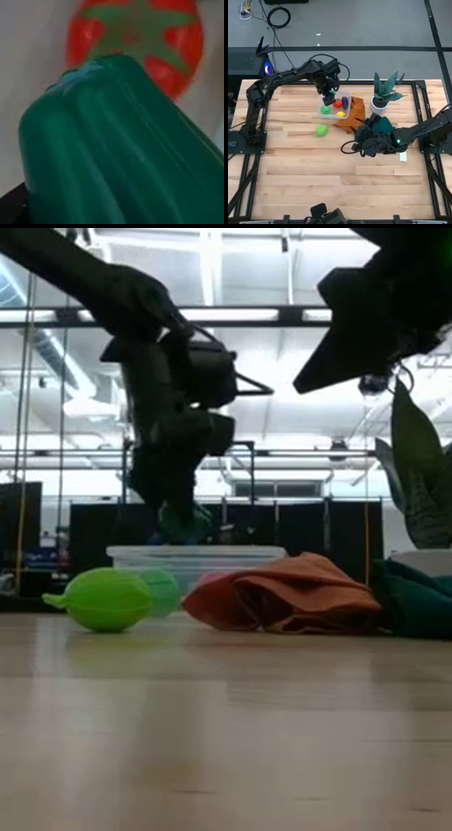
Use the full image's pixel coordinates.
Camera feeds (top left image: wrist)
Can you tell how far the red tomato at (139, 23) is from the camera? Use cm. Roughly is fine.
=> 15 centimetres
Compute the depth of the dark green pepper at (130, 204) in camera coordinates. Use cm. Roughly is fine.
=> 7 centimetres
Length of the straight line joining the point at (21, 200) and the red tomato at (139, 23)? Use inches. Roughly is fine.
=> 3 inches
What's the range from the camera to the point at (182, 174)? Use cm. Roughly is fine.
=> 7 centimetres
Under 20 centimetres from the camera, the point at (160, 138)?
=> Yep
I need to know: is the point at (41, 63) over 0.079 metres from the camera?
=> Yep
